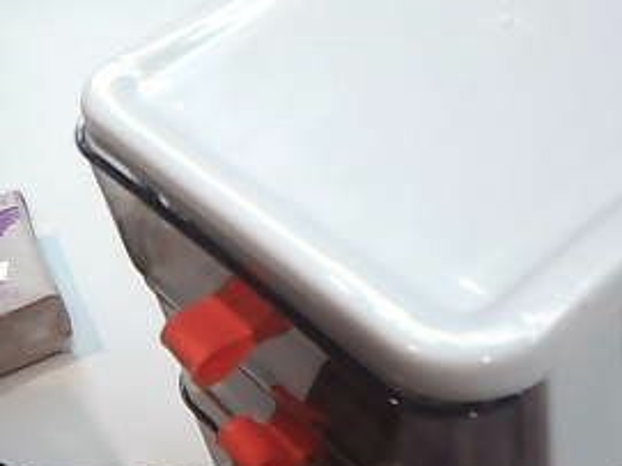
Ranking the spot at pixel (572, 304) and the spot at pixel (166, 356) by depth, the farther comes out as the spot at pixel (166, 356).
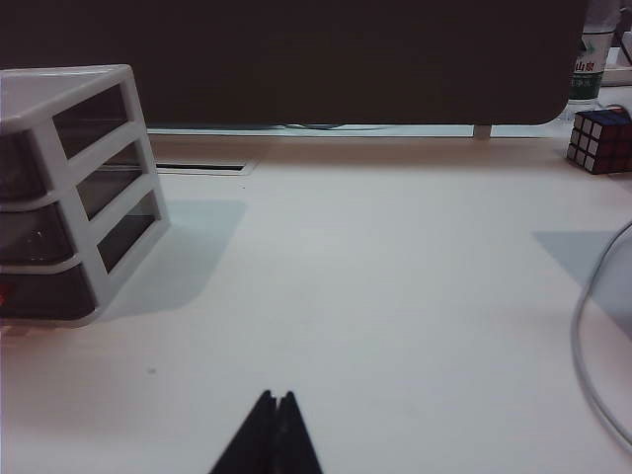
Ranking the spot at pixel (498, 197) and the spot at pixel (590, 276) by depth, the farther comes out as the spot at pixel (498, 197).
